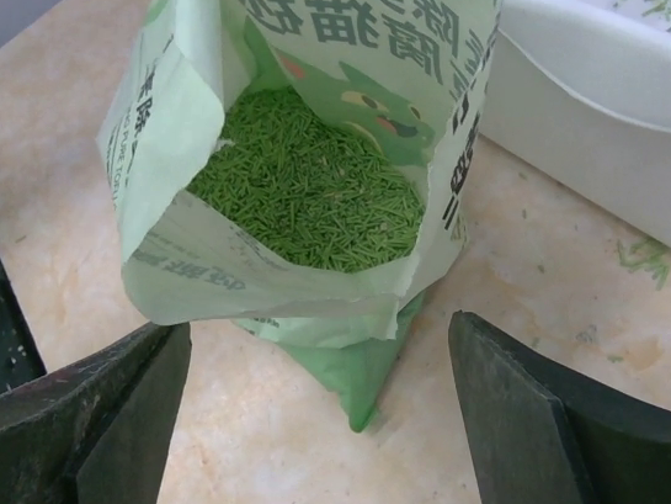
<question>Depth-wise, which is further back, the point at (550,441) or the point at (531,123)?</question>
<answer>point at (531,123)</answer>
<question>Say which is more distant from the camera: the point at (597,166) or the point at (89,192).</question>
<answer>point at (89,192)</answer>
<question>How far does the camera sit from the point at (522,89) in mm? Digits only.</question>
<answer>260</answer>
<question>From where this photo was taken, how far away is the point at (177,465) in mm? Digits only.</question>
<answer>309</answer>
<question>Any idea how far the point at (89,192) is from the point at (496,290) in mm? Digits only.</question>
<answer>337</answer>
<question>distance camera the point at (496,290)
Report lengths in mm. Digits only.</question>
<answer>301</answer>
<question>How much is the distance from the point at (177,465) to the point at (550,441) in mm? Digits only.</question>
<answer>274</answer>
